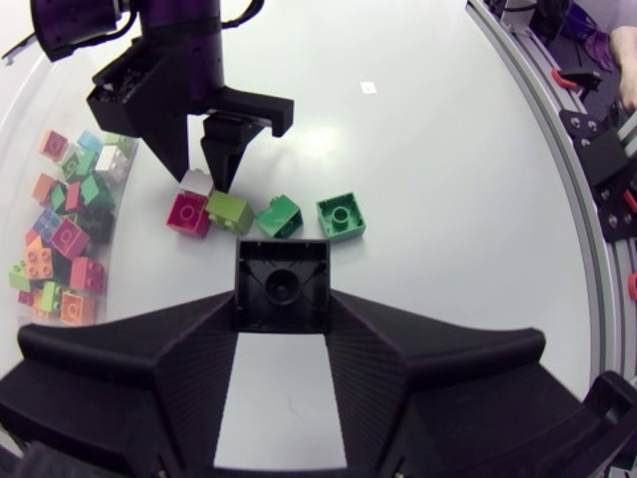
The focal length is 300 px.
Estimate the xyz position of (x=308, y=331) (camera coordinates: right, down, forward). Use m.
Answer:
(-0.003, 0.031, 0.099)

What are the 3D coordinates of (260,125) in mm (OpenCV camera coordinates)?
(-39, -79, 196)

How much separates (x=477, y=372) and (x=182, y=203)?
0.859ft

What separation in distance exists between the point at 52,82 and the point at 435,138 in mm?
703

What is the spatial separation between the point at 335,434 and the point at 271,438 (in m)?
0.051

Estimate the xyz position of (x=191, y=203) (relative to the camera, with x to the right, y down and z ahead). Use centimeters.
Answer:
(-11.2, -3.1, 24.9)

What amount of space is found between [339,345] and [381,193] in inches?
7.81

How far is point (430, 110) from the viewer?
293 millimetres

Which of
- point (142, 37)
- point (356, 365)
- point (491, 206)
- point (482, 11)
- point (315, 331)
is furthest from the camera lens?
point (482, 11)

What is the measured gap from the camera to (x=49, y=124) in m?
0.148

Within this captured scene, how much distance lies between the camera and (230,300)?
0.090m

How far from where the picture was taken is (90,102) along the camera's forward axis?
0.409 ft

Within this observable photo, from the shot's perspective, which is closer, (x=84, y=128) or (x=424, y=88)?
(x=84, y=128)

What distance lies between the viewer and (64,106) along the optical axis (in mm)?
160

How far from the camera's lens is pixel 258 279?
4.00 inches

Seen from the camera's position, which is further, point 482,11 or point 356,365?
point 482,11

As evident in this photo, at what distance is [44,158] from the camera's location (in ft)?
0.487

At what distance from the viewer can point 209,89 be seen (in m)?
0.177

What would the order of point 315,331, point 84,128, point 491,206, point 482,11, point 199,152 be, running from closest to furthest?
point 315,331 < point 84,128 < point 491,206 < point 199,152 < point 482,11

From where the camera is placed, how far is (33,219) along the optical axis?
0.143 metres

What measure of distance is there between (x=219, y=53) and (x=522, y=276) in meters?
0.312

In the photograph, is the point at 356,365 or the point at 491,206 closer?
the point at 356,365

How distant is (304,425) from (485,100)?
38.8cm
